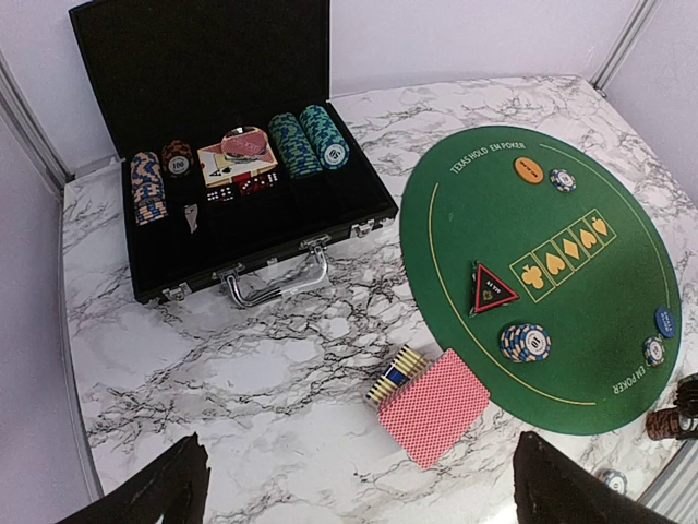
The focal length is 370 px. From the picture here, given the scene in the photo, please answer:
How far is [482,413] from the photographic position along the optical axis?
341 mm

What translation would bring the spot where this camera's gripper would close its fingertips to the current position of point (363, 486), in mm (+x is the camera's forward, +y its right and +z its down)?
(206, 7, 146)

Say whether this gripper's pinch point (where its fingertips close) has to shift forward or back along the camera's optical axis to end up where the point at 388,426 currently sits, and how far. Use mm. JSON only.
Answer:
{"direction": "forward", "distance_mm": 203}

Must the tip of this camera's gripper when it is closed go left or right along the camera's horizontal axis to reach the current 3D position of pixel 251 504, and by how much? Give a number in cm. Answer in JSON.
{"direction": "left", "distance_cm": 9.6}

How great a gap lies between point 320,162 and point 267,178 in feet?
0.223

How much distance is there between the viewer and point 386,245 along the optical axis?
16.48 inches

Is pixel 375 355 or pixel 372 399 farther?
pixel 375 355

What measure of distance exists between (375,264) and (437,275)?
0.233 ft

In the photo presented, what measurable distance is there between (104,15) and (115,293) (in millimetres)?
302

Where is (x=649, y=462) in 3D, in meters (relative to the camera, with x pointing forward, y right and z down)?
(0.318, 0.372, 0.244)

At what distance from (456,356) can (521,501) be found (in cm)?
25.6

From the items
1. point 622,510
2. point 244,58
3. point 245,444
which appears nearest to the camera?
point 622,510

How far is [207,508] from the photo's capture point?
27.1 cm

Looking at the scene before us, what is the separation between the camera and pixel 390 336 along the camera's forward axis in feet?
1.211

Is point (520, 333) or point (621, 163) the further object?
point (621, 163)

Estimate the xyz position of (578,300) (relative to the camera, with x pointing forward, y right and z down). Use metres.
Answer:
(0.412, 0.286, 0.040)

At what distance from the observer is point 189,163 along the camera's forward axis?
1.357 ft

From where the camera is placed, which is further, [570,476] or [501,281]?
[501,281]

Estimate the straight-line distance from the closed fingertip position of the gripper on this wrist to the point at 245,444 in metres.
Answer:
0.259

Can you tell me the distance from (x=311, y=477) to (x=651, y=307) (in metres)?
0.511

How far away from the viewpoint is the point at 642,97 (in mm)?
656

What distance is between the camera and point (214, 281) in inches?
14.33

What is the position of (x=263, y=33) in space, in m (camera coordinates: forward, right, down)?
(0.362, -0.108, -0.276)

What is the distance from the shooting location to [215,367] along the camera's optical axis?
1.097 ft

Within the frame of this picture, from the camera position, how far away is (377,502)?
0.958 ft

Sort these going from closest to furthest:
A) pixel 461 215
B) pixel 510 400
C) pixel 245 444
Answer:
pixel 245 444
pixel 510 400
pixel 461 215

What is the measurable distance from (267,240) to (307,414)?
176 millimetres
